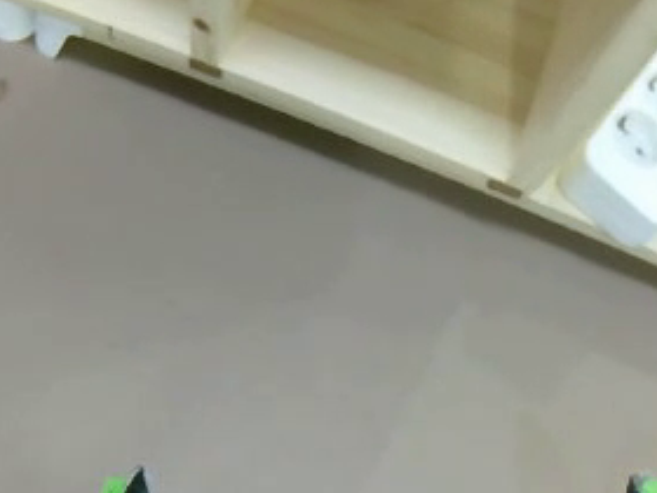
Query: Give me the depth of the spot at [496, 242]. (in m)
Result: ~0.546 metres
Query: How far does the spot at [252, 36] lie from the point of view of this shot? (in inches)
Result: ~19.4 inches
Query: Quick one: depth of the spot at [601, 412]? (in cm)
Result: ~51.7 centimetres
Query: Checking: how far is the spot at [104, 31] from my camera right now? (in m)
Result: ~0.496 metres
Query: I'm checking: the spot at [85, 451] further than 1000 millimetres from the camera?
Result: no
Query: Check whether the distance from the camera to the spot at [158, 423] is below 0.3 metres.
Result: no
